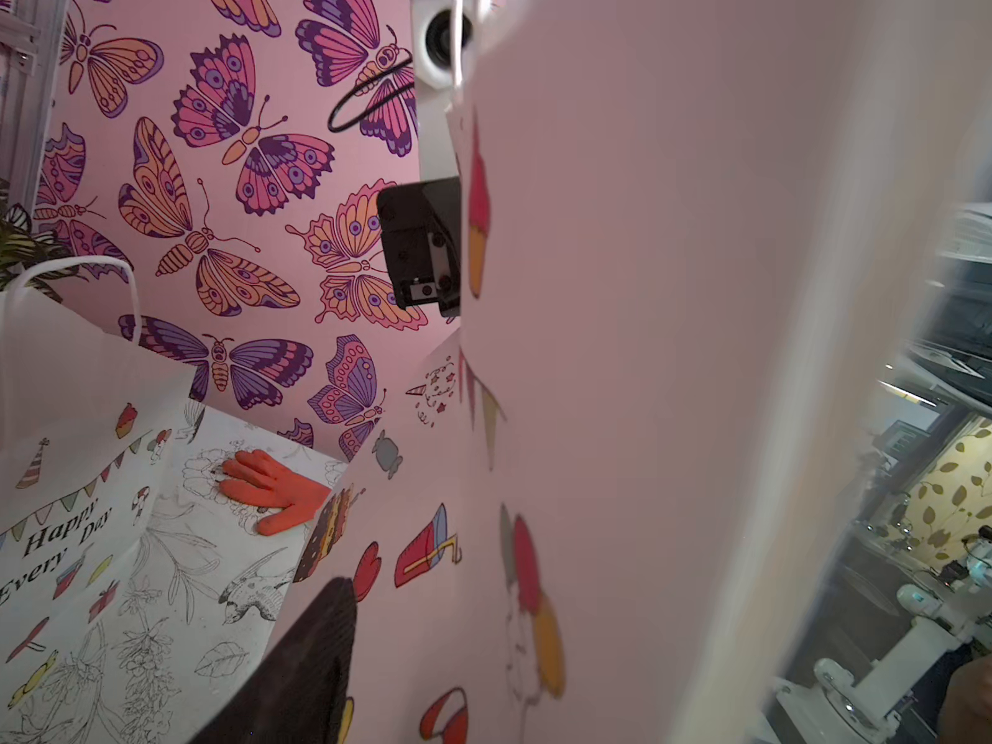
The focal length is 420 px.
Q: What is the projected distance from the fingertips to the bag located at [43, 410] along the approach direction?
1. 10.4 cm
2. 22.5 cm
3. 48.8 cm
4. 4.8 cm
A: 2.
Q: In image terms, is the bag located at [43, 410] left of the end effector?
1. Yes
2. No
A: 1.
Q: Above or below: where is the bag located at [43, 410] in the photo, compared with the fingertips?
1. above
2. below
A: 1.
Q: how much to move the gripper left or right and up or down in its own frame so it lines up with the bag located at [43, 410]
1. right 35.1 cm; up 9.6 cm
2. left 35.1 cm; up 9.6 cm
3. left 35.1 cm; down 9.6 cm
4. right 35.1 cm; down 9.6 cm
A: 3.
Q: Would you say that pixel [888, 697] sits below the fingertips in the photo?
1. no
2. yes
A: 2.
